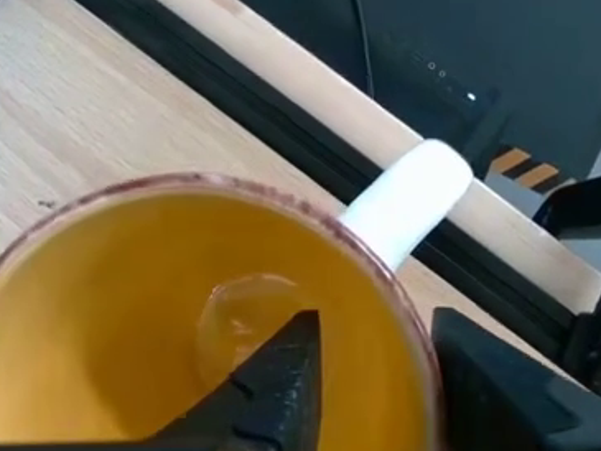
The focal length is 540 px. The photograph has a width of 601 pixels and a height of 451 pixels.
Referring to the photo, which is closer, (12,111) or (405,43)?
(12,111)

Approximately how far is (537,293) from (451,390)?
13.5 centimetres

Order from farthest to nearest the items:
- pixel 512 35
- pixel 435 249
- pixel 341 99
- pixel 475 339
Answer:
pixel 512 35
pixel 341 99
pixel 435 249
pixel 475 339

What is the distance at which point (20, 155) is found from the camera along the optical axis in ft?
0.659

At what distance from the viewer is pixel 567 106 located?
1005 millimetres

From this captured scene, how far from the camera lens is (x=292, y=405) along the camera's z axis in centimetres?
6.6

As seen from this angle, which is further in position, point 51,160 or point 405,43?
point 405,43

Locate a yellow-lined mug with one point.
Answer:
[178, 348]

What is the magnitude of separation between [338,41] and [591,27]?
2.279 feet

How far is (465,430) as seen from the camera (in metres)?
0.082

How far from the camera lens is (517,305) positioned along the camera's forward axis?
7.80 inches

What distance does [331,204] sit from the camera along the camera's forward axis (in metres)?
0.190

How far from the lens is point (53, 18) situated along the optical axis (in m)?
0.203

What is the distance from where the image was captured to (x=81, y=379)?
0.375ft

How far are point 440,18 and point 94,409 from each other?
971 mm

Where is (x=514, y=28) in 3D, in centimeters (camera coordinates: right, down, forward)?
(40.9, -37.5, 100.4)

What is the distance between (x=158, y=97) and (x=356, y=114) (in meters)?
0.080

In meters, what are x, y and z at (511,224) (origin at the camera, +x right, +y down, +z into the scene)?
(0.089, 0.000, 0.219)
